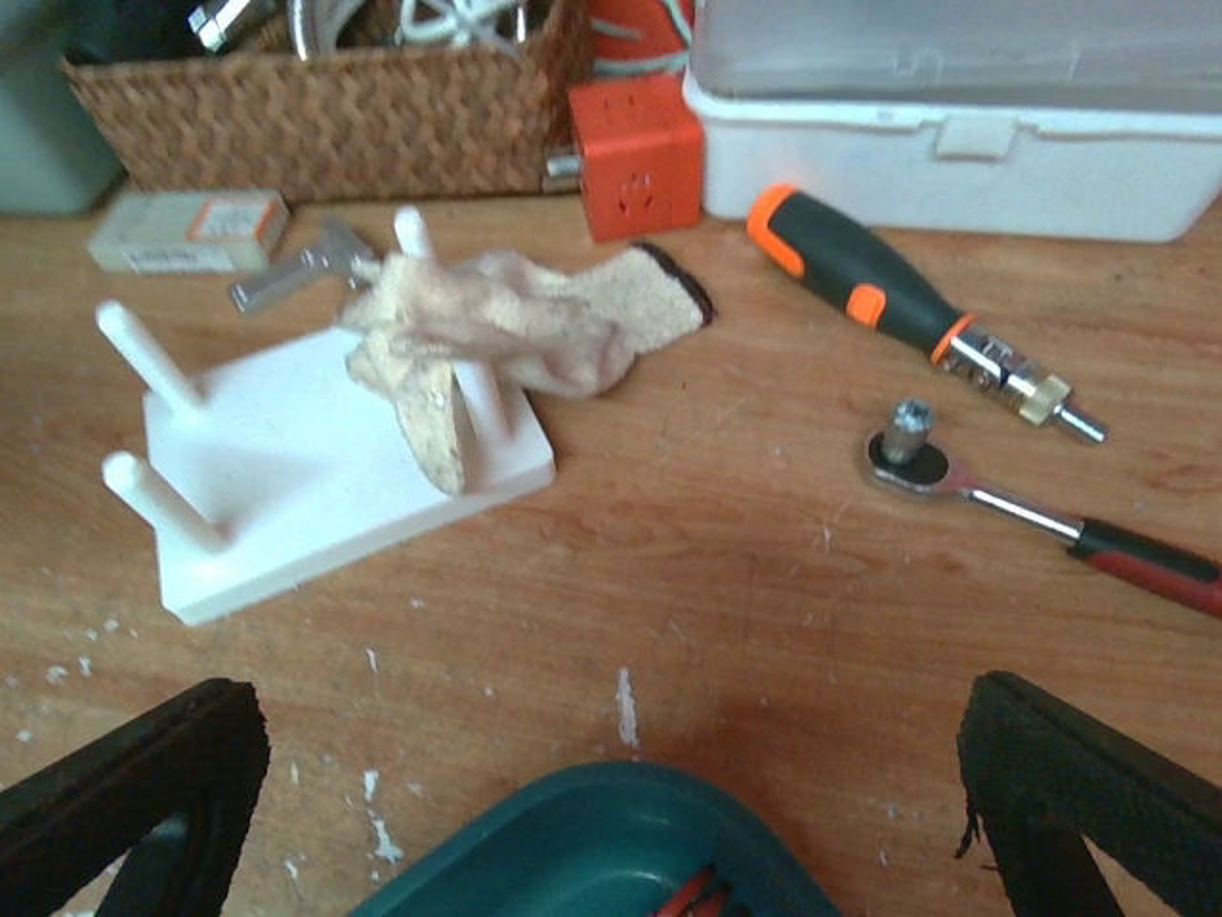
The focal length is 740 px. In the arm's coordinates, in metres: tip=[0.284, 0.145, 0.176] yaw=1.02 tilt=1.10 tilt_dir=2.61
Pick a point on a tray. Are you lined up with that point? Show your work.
Tray: pixel (600, 839)
Where the gripper would land if lowered vertically: (637, 875)
Gap right in the image ≈ -0.011 m
Gap up in the image ≈ 0.008 m
Image right, in the arm's axes = (cos(yaw), sin(yaw)) = (cos(1.02), sin(1.02)) = (0.523, 0.852)
Image up, in the arm's axes = (-sin(yaw), cos(yaw)) = (-0.852, 0.523)
Move = gap right · image right + gap up · image up = -0.011 · (0.523, 0.852) + 0.008 · (-0.852, 0.523) = (-0.013, -0.005) m
New position = tip + move = (0.284, 0.145) + (-0.013, -0.005) = (0.271, 0.140) m
Distance to move = √((-0.013)² + (-0.005)²) = 0.014 m
Lined up (within 0.02 m)? 0.014 < 0.02, so yes
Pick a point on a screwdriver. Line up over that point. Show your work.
Screwdriver: pixel (842, 262)
Where the gripper would land if lowered vertically: (637, 875)
Gap right in the image ≈ 0.098 m
Gap up in the image ≈ 0.245 m
Image right, in the arm's axes = (cos(yaw), sin(yaw)) = (cos(1.02), sin(1.02)) = (0.523, 0.852)
Image up, in the arm's axes = (-sin(yaw), cos(yaw)) = (-0.852, 0.523)
Move = gap right · image right + gap up · image up = 0.098 · (0.523, 0.852) + 0.245 · (-0.852, 0.523) = (-0.157, 0.212) m
New position = tip + move = (0.284, 0.145) + (-0.157, 0.212) = (0.127, 0.357) m
Distance to move = √((-0.157)² + 0.212²) = 0.264 m
Lined up to begin with (within 0.02 m)? 0.264 ≥ 0.02, so no
